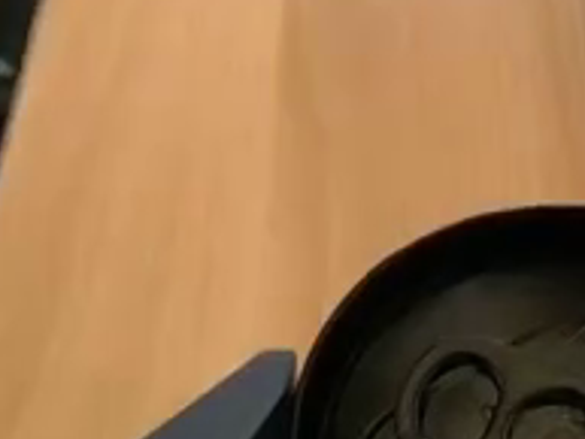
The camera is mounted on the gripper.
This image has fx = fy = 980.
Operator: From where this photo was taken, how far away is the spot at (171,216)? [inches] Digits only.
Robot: 12.5
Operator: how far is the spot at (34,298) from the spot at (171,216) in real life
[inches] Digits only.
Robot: 1.9
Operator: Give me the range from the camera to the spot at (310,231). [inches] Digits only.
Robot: 12.3
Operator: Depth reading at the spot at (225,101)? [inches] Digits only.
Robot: 13.4
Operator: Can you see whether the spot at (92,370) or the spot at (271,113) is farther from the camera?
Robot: spot at (271,113)
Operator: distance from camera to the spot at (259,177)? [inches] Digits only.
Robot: 12.7
